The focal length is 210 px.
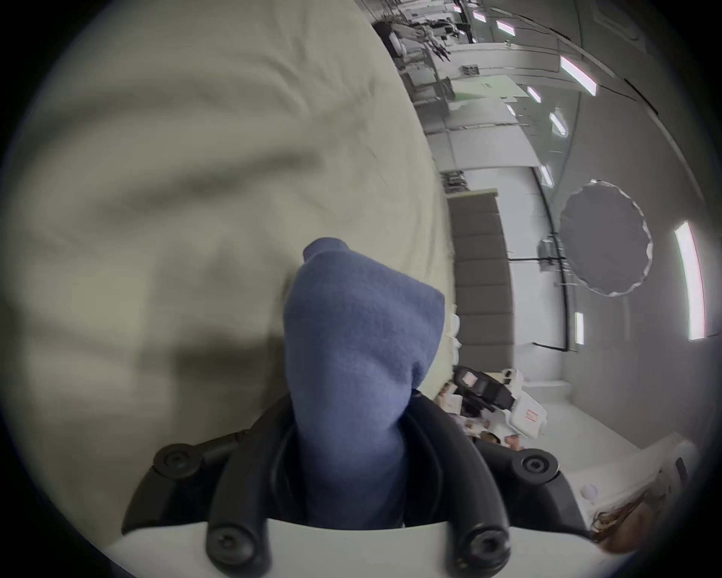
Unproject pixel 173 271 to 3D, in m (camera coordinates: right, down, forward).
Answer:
(-0.075, -0.007, 0.064)

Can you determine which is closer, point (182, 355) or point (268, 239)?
point (182, 355)

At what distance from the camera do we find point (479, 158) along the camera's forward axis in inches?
89.74

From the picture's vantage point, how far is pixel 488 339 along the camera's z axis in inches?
39.54

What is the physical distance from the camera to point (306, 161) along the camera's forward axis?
0.421 ft

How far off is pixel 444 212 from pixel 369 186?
929 mm

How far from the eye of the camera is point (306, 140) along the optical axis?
0.126 meters

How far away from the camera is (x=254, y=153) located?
0.092m

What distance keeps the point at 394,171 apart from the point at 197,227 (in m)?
0.315

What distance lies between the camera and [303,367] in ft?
0.211

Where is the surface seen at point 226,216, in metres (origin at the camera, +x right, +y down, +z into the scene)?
(-0.063, -0.034, 0.084)

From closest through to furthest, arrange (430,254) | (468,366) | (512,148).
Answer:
(430,254)
(468,366)
(512,148)

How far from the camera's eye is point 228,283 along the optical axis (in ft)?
0.286

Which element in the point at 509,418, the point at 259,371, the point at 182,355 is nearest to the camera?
the point at 182,355

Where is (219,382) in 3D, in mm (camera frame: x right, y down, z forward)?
(-65, 42, 78)

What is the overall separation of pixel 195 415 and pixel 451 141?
3700mm

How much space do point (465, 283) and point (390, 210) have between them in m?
1.034

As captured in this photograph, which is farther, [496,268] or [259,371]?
[496,268]

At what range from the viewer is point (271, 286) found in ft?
0.360

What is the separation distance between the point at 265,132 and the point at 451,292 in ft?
3.433

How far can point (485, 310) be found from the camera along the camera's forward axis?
1.049m

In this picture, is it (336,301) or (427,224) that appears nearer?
(336,301)

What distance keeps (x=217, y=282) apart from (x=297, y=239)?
0.058 m
